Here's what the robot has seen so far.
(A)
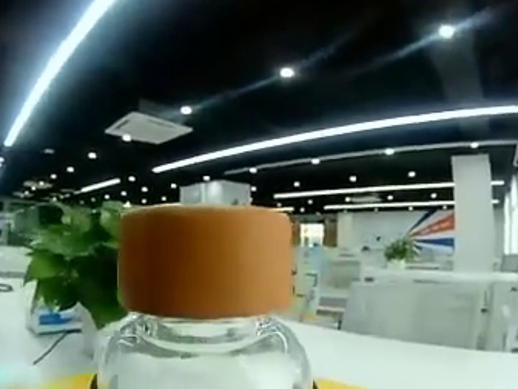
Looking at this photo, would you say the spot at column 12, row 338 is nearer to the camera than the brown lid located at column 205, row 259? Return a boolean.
false
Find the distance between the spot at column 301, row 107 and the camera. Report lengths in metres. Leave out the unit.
3.83
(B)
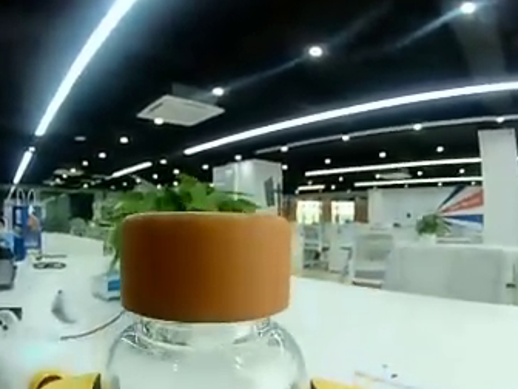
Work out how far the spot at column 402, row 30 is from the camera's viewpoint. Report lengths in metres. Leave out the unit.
2.65
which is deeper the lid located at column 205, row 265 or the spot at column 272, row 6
spot at column 272, row 6
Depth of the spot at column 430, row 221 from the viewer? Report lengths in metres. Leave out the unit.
3.14
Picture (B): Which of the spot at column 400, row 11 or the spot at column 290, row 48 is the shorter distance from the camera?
spot at column 400, row 11
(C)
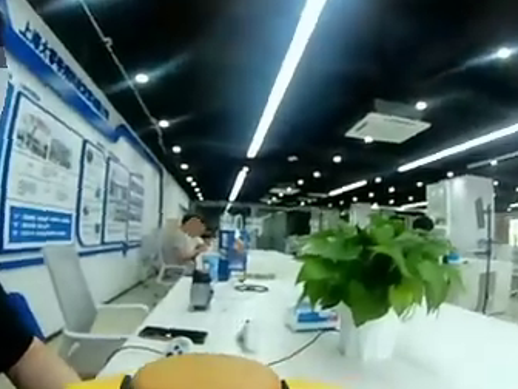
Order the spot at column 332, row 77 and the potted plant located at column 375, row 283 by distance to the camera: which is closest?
potted plant located at column 375, row 283
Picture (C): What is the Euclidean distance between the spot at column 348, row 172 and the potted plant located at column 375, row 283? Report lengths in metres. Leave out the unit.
5.26
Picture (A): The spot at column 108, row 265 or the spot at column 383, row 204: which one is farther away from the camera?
spot at column 383, row 204
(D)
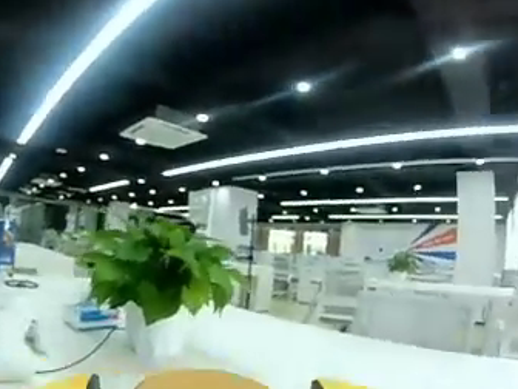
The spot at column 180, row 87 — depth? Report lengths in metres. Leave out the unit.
3.41
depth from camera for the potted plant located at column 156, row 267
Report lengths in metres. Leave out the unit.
0.60
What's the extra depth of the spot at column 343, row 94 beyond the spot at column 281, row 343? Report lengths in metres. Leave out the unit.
2.50
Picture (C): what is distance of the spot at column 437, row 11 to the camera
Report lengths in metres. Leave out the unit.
2.09
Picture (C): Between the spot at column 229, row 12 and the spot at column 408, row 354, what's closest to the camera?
spot at column 408, row 354
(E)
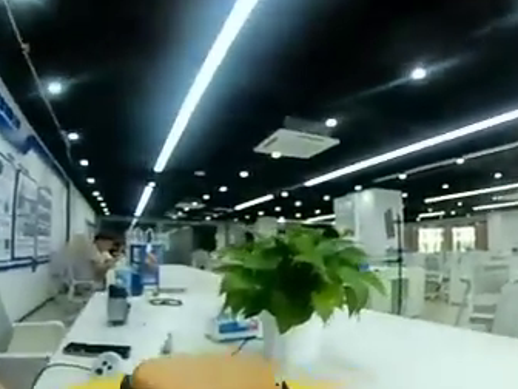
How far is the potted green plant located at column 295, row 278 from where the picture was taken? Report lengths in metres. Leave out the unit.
0.62
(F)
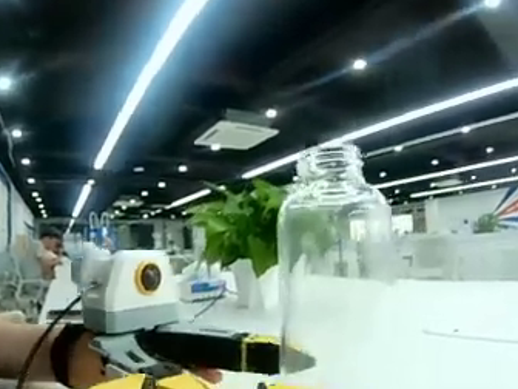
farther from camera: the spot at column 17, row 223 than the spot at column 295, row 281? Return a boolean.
true
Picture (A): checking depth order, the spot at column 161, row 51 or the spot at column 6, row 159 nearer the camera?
spot at column 161, row 51
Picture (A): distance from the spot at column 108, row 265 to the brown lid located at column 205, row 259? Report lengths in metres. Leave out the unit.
0.50
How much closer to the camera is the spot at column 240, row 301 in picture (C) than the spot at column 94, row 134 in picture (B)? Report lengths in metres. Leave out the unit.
3.70
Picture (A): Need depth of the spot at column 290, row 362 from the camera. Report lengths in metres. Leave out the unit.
0.08
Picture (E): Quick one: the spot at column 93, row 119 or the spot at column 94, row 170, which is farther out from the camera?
spot at column 94, row 170
